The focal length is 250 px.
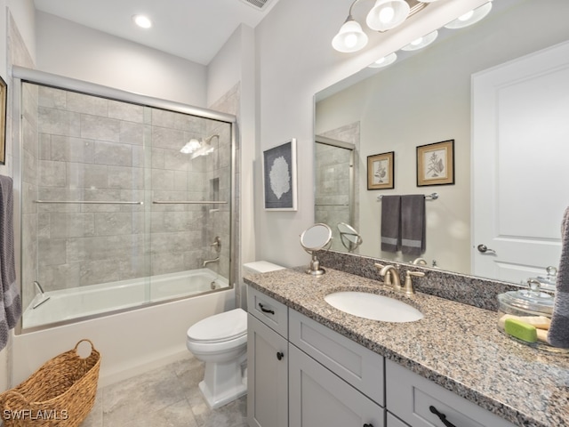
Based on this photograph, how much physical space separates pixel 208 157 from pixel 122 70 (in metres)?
1.21

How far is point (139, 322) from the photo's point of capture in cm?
192

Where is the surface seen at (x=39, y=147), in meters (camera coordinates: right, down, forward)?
(-2.06, -0.56, 2.07)

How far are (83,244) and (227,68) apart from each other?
2.26 metres

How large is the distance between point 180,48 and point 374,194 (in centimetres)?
271

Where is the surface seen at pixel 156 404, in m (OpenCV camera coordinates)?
(-0.81, 1.21, 1.56)

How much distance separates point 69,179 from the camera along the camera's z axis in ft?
7.52

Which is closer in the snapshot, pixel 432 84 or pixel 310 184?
pixel 432 84

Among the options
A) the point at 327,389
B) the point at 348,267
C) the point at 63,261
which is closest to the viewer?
the point at 327,389

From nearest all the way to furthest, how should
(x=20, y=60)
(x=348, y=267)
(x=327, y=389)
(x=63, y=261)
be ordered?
(x=327, y=389) < (x=348, y=267) < (x=20, y=60) < (x=63, y=261)

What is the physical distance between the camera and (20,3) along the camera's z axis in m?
1.71

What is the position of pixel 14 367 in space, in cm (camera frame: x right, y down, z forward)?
(-166, 95, 152)

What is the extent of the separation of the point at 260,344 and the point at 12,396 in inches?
48.5

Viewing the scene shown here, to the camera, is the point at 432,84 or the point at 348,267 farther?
the point at 348,267

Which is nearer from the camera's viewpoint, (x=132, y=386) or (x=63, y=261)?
(x=132, y=386)

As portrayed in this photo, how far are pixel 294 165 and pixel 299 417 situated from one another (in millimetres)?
1429

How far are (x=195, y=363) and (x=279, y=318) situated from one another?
135cm

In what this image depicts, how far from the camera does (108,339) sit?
1808 mm

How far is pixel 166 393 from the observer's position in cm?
165

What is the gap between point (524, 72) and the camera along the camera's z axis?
32.7 inches

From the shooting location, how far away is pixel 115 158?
2.50m

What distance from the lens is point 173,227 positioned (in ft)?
8.87

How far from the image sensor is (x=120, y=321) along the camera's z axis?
185cm
